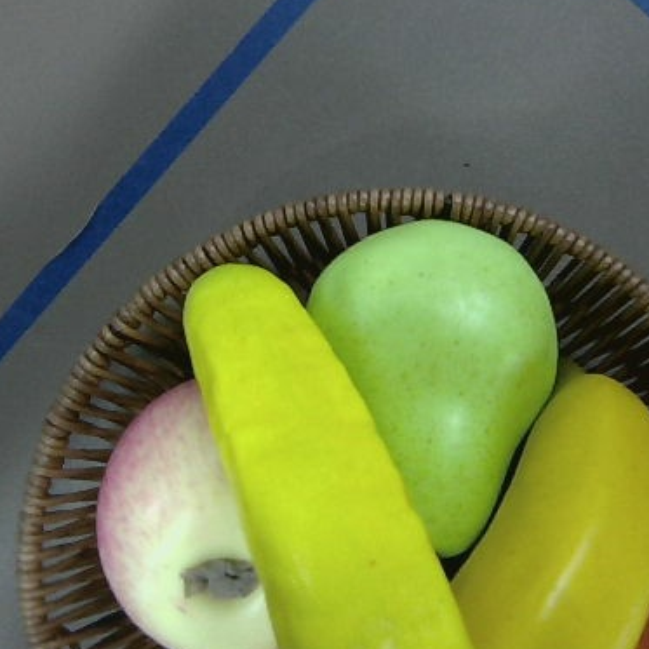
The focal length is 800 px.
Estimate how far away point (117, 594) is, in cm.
21.9
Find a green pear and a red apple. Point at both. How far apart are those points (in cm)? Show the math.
Green pear: pixel (435, 314), depth ≈ 20.6 cm
Red apple: pixel (173, 548), depth ≈ 20.8 cm
Offset in the image plane ≈ 9.1 cm
Depth offset = 20.8 − 20.6 = 0.2 cm
Distance = √(offset in the image plane² + depth offset²) = √(9.1² + 0.2²) = 9.1 cm
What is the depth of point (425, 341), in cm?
20.5
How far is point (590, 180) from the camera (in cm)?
27.9
